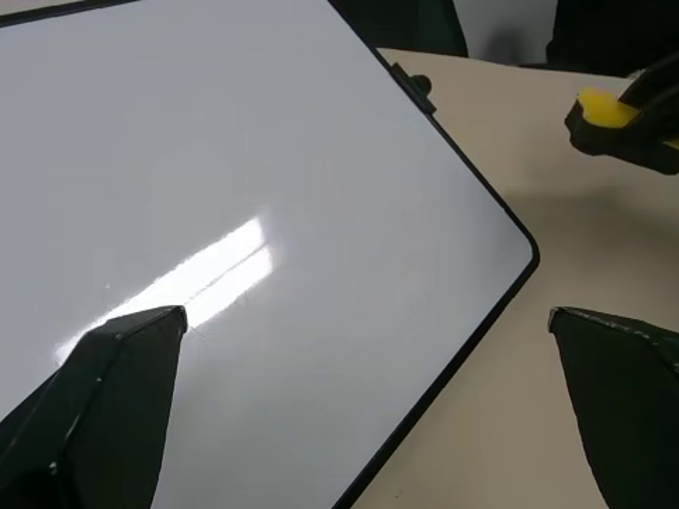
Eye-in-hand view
The surface at (324, 380) lies at roughly 0.198 m from the camera.
The distance from the camera to the surface at (72, 151) is 0.187 m.
The vector from the surface at (324, 380) to the surface at (270, 83) has a length of 0.133 m.
From the viewpoint of this photo, the surface at (134, 117) is 0.205 m away.
The range from the camera to the surface at (298, 390) is 0.191 m.
From where the picture was taken, the surface at (259, 362) is about 0.188 m away.
Taking depth into account, the surface at (134, 117) and the surface at (72, 151) are 0.028 m apart.
Of the surface at (148, 373) and the surface at (270, 83), the camera is farther from the surface at (270, 83).
